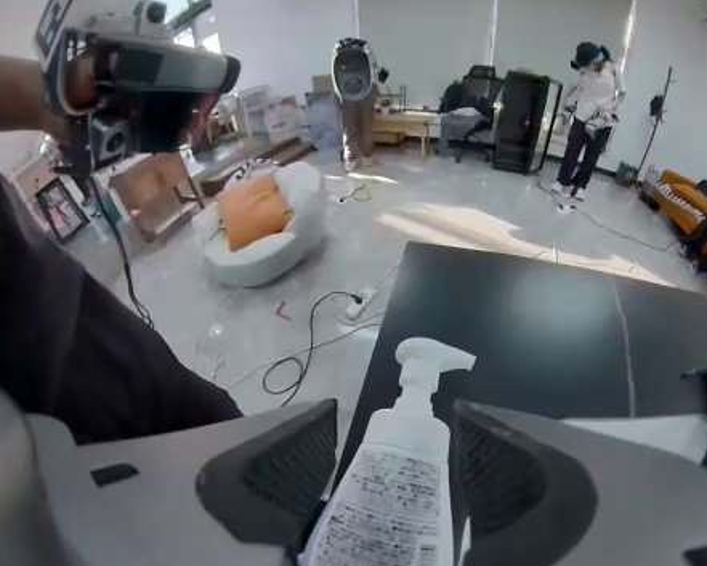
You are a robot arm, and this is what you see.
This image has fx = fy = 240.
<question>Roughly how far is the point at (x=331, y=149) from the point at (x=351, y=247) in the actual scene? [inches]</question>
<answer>81.1 inches</answer>
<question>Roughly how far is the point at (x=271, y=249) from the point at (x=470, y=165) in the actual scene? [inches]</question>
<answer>90.5 inches</answer>
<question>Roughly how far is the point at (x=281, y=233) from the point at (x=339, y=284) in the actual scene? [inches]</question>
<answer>16.3 inches</answer>
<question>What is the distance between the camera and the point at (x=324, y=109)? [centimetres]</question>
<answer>259.0 centimetres</answer>
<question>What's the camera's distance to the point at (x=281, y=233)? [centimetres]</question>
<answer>128.6 centimetres</answer>
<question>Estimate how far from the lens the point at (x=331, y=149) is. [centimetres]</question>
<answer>292.0 centimetres</answer>
